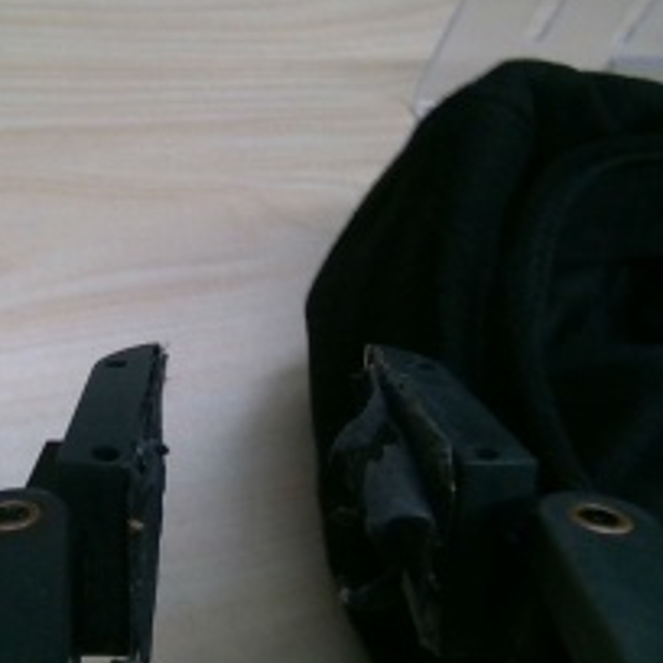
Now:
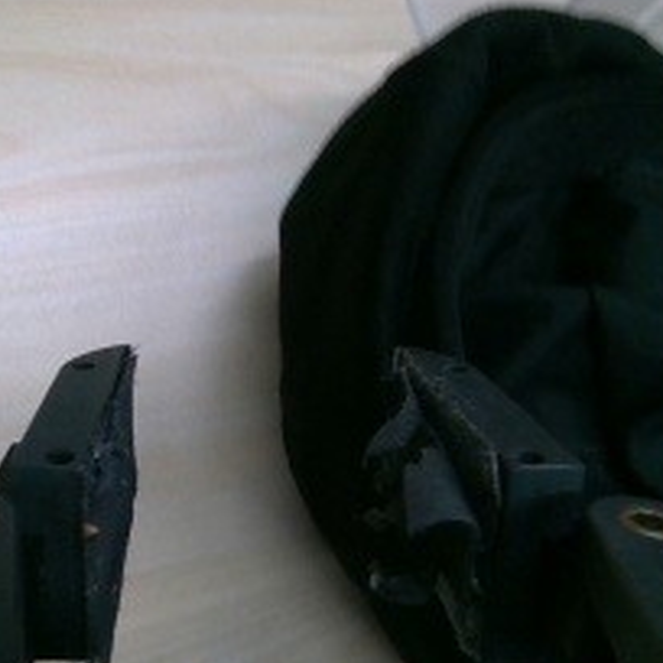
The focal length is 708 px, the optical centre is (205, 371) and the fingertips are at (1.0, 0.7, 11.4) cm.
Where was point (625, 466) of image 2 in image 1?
out of view
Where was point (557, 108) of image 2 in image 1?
[617, 167]
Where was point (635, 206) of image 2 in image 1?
out of view
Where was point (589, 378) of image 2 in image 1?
out of view
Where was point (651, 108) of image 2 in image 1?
out of view
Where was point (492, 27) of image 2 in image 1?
[530, 71]
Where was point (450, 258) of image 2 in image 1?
[523, 313]
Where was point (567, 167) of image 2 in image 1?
[627, 244]
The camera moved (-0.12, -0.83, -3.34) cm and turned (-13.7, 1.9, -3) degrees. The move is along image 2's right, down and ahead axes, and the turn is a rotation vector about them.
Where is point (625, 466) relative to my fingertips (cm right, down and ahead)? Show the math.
Same point in image 1: out of view, so can't triangulate
Estimated depth ≈ 15.7 cm
Right of the camera = (x - centre x) × depth / focal length = (625 - 205) × 15.7 / 708 = 9.3 cm
Down from the camera = (y - centre y) × depth / focal length = (466 - 371) × 15.7 / 708 = 2.1 cm
From the fingertips = (right, down, depth) - fingertips = (9.3, 2.1, 15.7) - (1.0, 0.7, 11.4) = (8.3, 1.4, 4.3) cm
Between the fingers? no
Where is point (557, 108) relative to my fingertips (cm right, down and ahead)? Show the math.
Same point in image 1: (617, 167)
Lens distortion: small
Without the rotation = (617, 167) rotated by (13.7, -1.9, 3) degrees = (641, -3)
Shift in y = -3 - 108 = -111 px
Pixels from centre = -3 - 371 = -374 px
Depth = (focal length × move down - pixels from centre × move ahead) / shift = (708 × (-0.83) - (-374) × (-3.34)) / (-111) = (-587.64 - 1249.16) / (-111) = -1836.8 / (-111) = 16.5 cm
Right of the camera = (x - centre x) × depth / focal length = (557 - 205) × 16.5 / 708 = 8.2 cm
Down from the camera = (y - centre y) × depth / focal length = (108 - 371) × 16.5 / 708 = -6.1 cm
From the fingertips = (right, down, depth) - fingertips = (8.2, -6.1, 16.5) - (1.0, 0.7, 11.4) = (7.2, -6.8, 5.1) cm
Between the fingers? no
